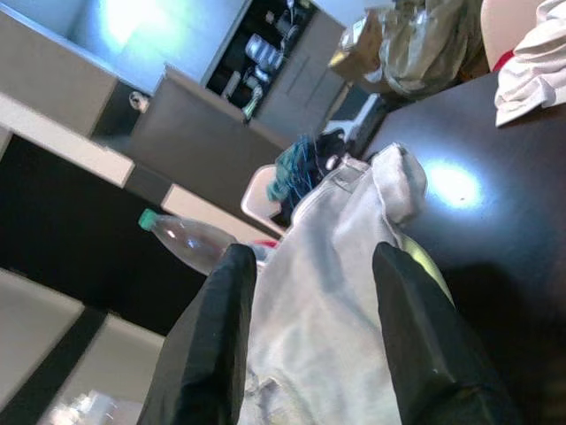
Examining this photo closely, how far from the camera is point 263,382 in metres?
0.295

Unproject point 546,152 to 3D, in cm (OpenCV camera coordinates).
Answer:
(21.1, -4.7, 28.3)

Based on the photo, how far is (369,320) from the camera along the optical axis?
241 millimetres

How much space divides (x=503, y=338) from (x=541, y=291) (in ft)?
0.129

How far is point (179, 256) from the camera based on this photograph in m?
0.584

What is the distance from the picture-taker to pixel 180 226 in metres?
0.577

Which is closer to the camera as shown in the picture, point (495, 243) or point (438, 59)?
point (495, 243)

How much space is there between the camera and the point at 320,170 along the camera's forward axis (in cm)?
113.4

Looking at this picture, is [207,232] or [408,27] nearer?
[207,232]

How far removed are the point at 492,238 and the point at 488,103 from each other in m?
0.179

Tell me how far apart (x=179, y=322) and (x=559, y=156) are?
1.032ft

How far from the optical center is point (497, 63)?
49.2 centimetres

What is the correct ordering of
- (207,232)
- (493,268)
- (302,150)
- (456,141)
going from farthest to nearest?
(302,150)
(207,232)
(456,141)
(493,268)

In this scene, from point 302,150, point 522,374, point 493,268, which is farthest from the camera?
point 302,150

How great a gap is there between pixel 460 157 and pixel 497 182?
75mm

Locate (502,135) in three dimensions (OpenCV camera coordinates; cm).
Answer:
(21.2, -7.4, 34.1)

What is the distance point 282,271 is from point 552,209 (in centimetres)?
20.6

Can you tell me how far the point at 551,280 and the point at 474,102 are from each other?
25.4cm

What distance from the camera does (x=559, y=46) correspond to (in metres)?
0.286

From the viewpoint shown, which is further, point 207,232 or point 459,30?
point 459,30

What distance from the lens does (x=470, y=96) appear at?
0.422 metres

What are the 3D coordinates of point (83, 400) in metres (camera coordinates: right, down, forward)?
(-0.223, 0.211, 0.398)

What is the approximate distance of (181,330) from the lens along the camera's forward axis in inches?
2.68
